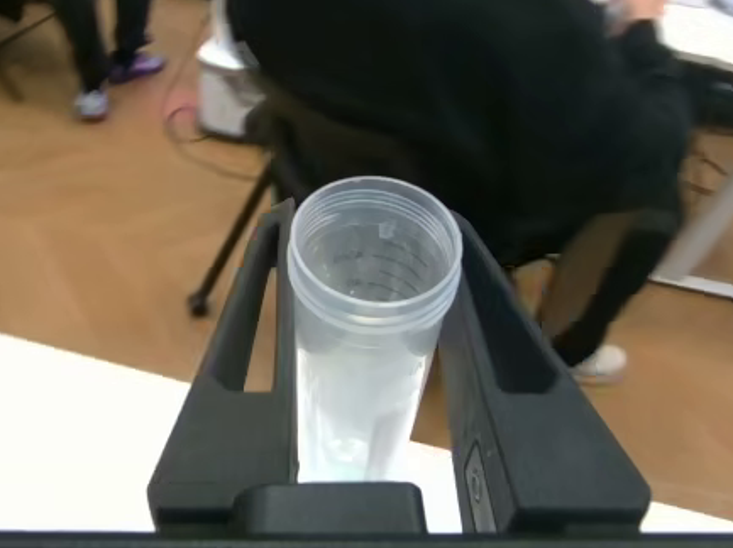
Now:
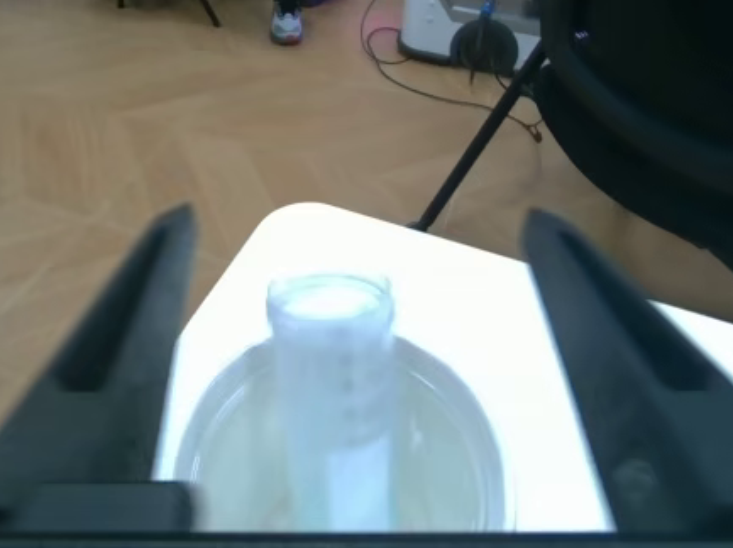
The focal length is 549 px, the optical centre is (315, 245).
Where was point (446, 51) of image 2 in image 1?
[239, 131]
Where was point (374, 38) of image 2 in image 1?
[177, 116]
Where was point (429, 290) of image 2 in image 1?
[20, 392]
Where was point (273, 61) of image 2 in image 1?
[75, 138]
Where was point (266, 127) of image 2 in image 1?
[62, 205]
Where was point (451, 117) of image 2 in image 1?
[240, 192]
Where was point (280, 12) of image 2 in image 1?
[84, 90]
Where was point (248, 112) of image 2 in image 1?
[44, 190]
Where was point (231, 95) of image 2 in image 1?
[27, 173]
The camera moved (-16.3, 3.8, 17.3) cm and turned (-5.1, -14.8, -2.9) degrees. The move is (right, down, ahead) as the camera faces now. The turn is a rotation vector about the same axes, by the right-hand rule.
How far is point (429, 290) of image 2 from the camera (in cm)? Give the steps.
Same point in image 1: (20, 392)
Lens distortion: small
With the camera's turn undone = (20, 392) rotated by (5.1, 14.8, 2.9) degrees = (182, 319)
Disparity in x = 182 - 429 = -247 px
Pixels from centre = 182 - 315 = -133 px
Depth = (focal length * move right - pixels from centre * move ahead) / disparity = (549 * (-16.3) - (-133) * 17.3) / (-247) = (-8948.7 - (-2300.9)) / (-247) = -6647.8 / (-247) = 26.9 cm
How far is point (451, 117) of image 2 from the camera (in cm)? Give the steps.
Same point in image 1: (240, 192)
Lens distortion: small
With the camera's turn undone = (240, 192) rotated by (5.1, 14.8, 2.9) degrees = (387, 142)
Disparity in x = 387 - 451 = -64 px
Pixels from centre = 387 - 315 = 72 px
Depth = (focal length * move right - pixels from centre * move ahead) / disparity = (549 * (-16.3) - 72 * 17.3) / (-64) = (-8948.7 - 1245.6) / (-64) = -10194.3 / (-64) = 159.3 cm
